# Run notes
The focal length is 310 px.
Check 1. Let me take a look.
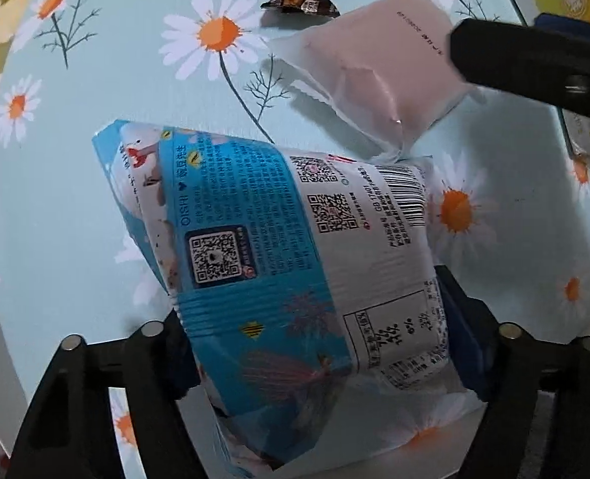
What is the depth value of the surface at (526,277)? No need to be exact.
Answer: Roughly 159 millimetres.
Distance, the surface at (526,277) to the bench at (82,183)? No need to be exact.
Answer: Close to 264 millimetres.
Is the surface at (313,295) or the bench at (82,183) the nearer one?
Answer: The surface at (313,295) is the nearer one.
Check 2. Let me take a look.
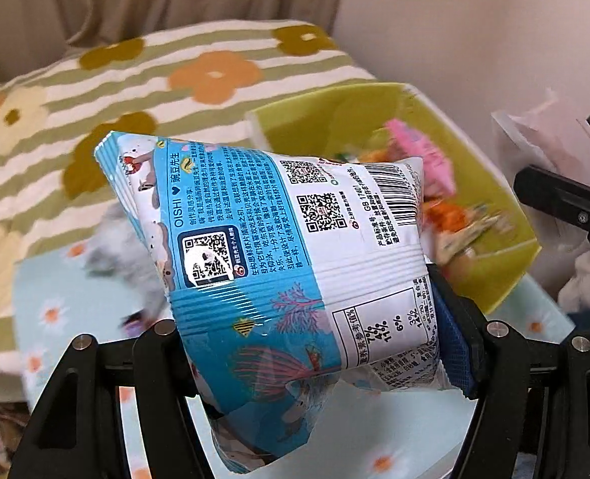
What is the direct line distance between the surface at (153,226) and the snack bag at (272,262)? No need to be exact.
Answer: Close to 35 millimetres.
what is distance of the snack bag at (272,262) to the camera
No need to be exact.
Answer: It's 83 millimetres away.
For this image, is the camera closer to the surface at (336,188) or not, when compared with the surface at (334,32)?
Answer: Yes.
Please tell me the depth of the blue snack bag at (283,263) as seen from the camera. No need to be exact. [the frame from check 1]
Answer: About 82 millimetres.
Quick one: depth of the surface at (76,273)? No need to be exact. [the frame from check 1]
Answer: Roughly 126 millimetres from the viewpoint.
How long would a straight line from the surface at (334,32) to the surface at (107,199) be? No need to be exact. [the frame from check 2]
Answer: About 1343 millimetres.
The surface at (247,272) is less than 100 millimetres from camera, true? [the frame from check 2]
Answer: Yes.
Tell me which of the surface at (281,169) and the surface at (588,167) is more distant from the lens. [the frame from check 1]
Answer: Probably the surface at (588,167).
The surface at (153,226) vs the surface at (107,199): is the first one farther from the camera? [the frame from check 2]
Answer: No.
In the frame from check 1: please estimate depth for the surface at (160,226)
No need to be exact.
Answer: I'd say 75 millimetres.
